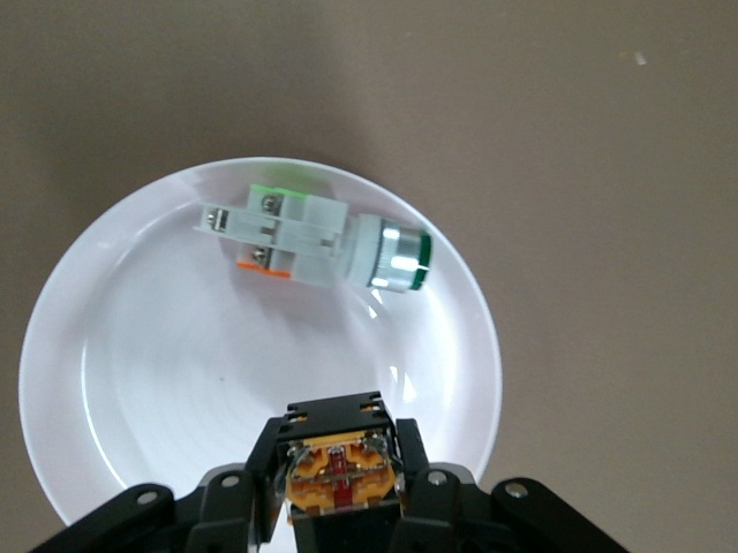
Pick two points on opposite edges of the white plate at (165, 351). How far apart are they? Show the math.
Actual span ~ 17.7 cm
Edge pixels: (22, 355), (485, 304)
Span in the image = sqrt((485 - 22)**2 + (355 - 304)**2) = 466 px
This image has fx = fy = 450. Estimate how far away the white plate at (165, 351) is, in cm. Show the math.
Depth = focal length * actual span / span in the image = 450 * 17.7 / 466 = 17.1 cm
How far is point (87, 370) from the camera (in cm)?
17.7
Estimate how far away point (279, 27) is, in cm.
17.6
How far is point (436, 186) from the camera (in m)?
0.190
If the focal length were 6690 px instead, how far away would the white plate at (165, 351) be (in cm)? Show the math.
Depth = focal length * actual span / span in the image = 6690 * 17.7 / 466 = 254.1 cm
